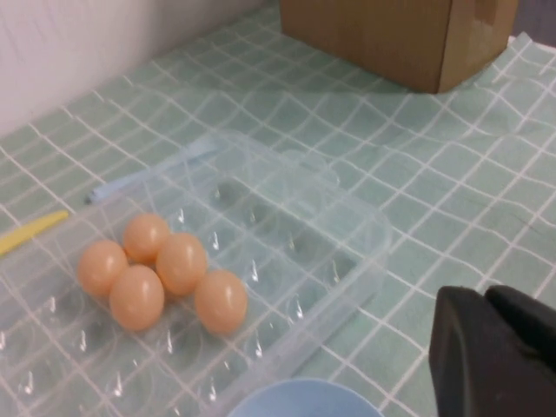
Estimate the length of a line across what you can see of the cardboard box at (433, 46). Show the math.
Actual span ≈ 26.3 cm
Endpoints: (313, 46), (506, 46)
Apparent span = 506 - 313 = 193 px
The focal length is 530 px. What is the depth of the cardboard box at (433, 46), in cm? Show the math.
Depth = focal length · actual span / apparent span = 530 · 26.3 / 193 = 72.2 cm
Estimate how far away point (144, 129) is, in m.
0.668
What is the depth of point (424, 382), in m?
0.388
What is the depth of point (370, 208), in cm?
44.4
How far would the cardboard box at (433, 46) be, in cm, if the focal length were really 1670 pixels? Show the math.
Depth = focal length · actual span / apparent span = 1670 · 26.3 / 193 = 227.6 cm
